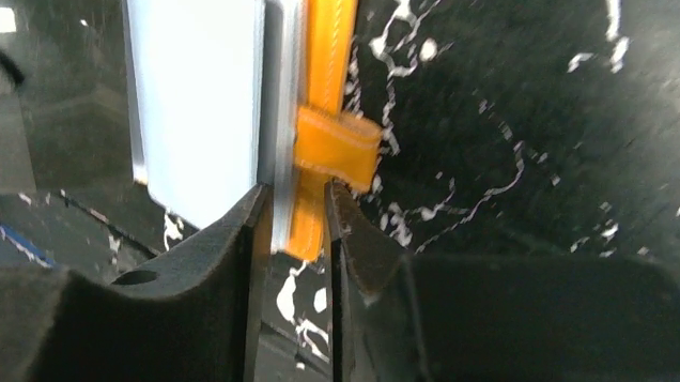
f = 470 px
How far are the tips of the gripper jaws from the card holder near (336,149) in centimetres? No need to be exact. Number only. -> 2
